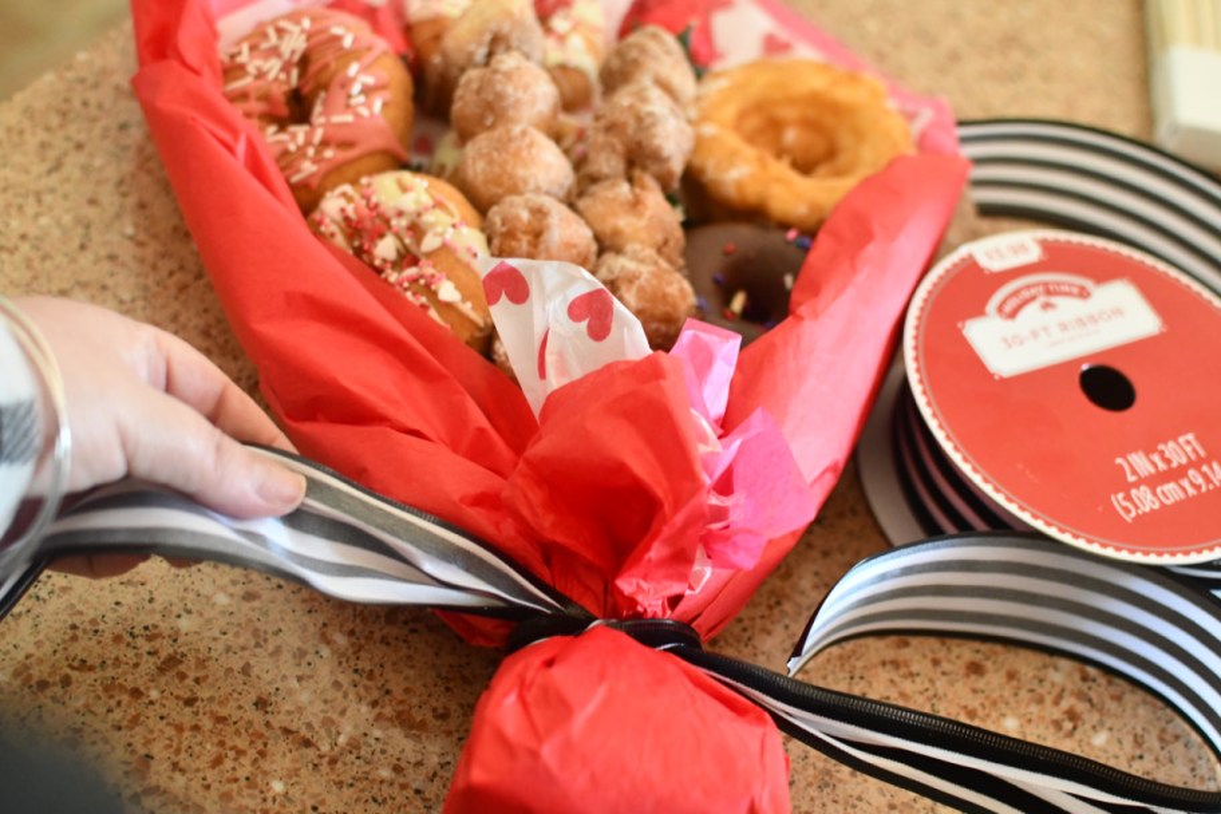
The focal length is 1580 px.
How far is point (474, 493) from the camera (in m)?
0.499
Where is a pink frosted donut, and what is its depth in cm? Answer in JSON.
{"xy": [323, 99], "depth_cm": 61.8}
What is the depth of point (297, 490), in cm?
46.5
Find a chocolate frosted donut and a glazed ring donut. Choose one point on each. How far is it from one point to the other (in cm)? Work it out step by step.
Chocolate frosted donut: pixel (743, 275), depth: about 61.7 cm
Glazed ring donut: pixel (790, 137), depth: about 69.8 cm
Gap across the image: about 7.3 cm
Depth gap = 69.8 - 61.7 = 8.1 cm
Total distance = sqrt(gap across the image^2 + depth gap^2) = sqrt(7.3^2 + 8.1^2) = 10.9 cm
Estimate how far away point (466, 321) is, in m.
0.567
